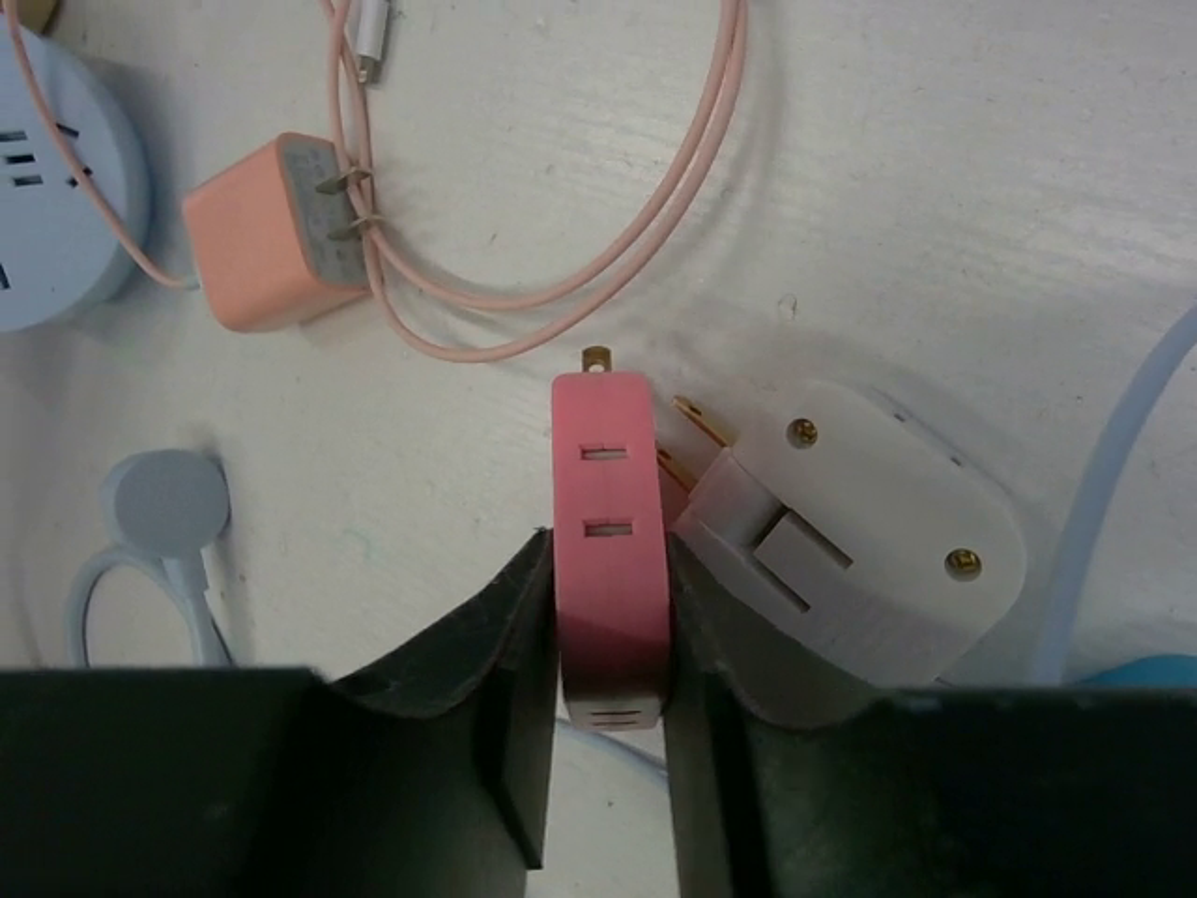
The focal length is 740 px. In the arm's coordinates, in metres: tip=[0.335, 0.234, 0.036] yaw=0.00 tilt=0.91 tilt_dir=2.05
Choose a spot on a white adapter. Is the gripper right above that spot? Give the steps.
White adapter: pixel (842, 522)
Spot straight below the gripper: (665, 527)
Offset right in the image: about 0.043 m
Offset up in the image: about 0.007 m
Image right, in the arm's axes = (cos(yaw), sin(yaw)) = (cos(0.00), sin(0.00)) = (1.000, 0.000)
Image up, in the arm's axes = (-sin(yaw), cos(yaw)) = (0.000, 1.000)
Move = offset right * image right + offset up * image up = 0.043 * (1.000, 0.000) + 0.007 * (0.000, 1.000) = (0.043, 0.007) m
Target = tip + move = (0.335, 0.234) + (0.043, 0.007) = (0.378, 0.241) m
Length of the move = sqrt(0.043^2 + 0.007^2) = 0.044 m
Lined up (within 0.02 m)? 0.044 >= 0.02, so no
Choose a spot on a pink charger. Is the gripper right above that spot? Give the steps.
Pink charger: pixel (608, 528)
Spot straight below the gripper: (665, 527)
Offset right in the image: about 0.014 m (as if seen from straight overhead; perspective puts the point's pixel left of the landing spot)
Offset up in the image: about 0.009 m
Image right, in the arm's axes = (cos(yaw), sin(yaw)) = (cos(0.00), sin(0.00)) = (1.000, 0.000)
Image up, in the arm's axes = (-sin(yaw), cos(yaw)) = (0.000, 1.000)
Move = offset right * image right + offset up * image up = 0.014 * (1.000, 0.000) + 0.009 * (0.000, 1.000) = (0.014, 0.009) m
Target = tip + move = (0.335, 0.234) + (0.014, 0.009) = (0.349, 0.243) m
Length of the move = sqrt(0.014^2 + 0.009^2) = 0.017 m
Lined up (within 0.02 m)? 0.017 < 0.02, so yes
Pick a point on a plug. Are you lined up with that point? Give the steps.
Plug: pixel (272, 223)
Spot straight below the gripper: (665, 527)
Offset right in the image: about -0.096 m
Offset up in the image: about 0.074 m
Image right, in the arm's axes = (cos(yaw), sin(yaw)) = (cos(0.00), sin(0.00)) = (1.000, 0.000)
Image up, in the arm's axes = (-sin(yaw), cos(yaw)) = (0.000, 1.000)
Move = offset right * image right + offset up * image up = -0.096 * (1.000, 0.000) + 0.074 * (0.000, 1.000) = (-0.096, 0.074) m
Target = tip + move = (0.335, 0.234) + (-0.096, 0.074) = (0.239, 0.308) m
Length of the move = sqrt((-0.096)^2 + 0.074^2) = 0.121 m
Lined up (within 0.02 m)? 0.121 >= 0.02, so no
